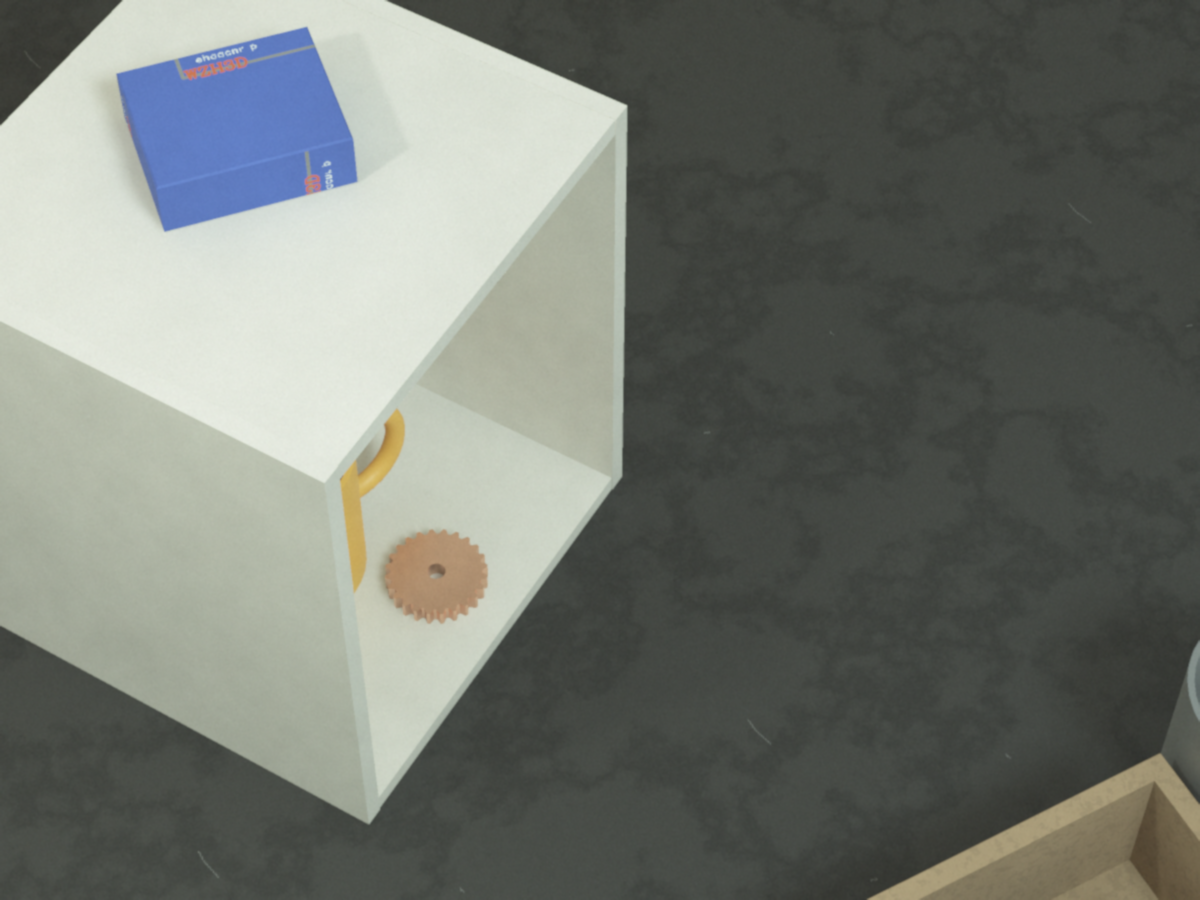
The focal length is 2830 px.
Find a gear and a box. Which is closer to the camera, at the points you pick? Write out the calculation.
Gear: pixel (443, 590), depth ≈ 135.9 cm
Box: pixel (237, 128), depth ≈ 116.0 cm
Compare the depths: 116.0 < 135.9
Answer: box
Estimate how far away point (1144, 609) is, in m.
1.38
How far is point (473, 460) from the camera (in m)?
1.42
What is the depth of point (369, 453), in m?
1.42
